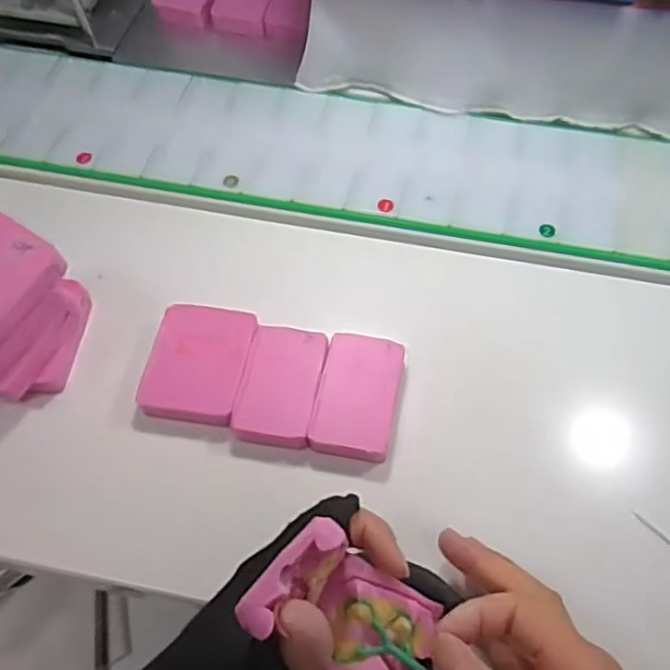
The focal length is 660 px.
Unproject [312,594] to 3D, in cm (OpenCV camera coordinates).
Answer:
(-0.7, 9.6, 25.0)

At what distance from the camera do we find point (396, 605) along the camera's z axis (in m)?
0.28

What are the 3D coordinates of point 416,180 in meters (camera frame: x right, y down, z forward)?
(0.061, -0.115, 0.484)

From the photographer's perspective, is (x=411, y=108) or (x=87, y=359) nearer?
(x=87, y=359)

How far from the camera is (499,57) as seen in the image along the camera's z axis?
47.8 cm

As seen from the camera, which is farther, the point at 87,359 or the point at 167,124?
the point at 167,124

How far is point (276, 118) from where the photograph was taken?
0.52 metres

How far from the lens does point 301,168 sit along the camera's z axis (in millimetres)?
492

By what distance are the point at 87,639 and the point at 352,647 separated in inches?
10.76

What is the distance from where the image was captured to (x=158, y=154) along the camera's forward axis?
0.51 m

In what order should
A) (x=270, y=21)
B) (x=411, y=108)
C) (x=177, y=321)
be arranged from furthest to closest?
(x=270, y=21), (x=411, y=108), (x=177, y=321)

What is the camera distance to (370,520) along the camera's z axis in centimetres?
28.7

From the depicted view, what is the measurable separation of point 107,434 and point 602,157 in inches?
15.54

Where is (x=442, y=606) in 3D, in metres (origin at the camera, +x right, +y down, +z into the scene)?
(0.048, 0.120, 0.293)

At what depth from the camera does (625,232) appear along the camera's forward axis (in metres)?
0.45

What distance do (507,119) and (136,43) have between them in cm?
34.8

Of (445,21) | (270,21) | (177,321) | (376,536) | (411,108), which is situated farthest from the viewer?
(270,21)

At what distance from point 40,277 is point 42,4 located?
1.082ft

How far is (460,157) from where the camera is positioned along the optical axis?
494 millimetres

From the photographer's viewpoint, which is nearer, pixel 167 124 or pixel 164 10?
pixel 167 124

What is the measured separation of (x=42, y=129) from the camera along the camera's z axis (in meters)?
0.52

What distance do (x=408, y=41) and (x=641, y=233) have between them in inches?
8.70

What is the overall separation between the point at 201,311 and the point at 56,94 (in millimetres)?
253
